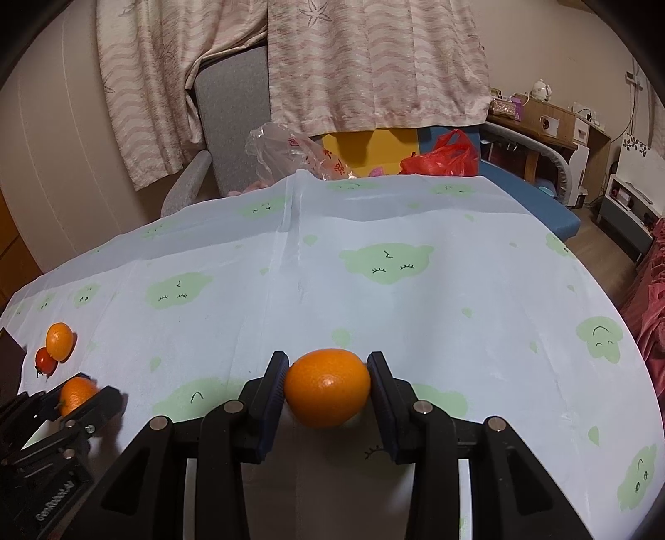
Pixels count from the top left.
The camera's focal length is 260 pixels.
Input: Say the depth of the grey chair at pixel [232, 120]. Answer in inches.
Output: The camera is 26 in from the grey chair at pixel [232, 120].
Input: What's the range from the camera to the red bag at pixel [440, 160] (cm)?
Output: The camera is 56 cm from the red bag at pixel [440, 160].
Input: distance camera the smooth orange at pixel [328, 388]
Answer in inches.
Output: Looks like 4 in.
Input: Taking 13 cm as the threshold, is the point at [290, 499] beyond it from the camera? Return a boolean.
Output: false
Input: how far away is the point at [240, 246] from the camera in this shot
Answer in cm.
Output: It's about 23 cm away.
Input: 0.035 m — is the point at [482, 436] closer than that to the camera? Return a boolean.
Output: false
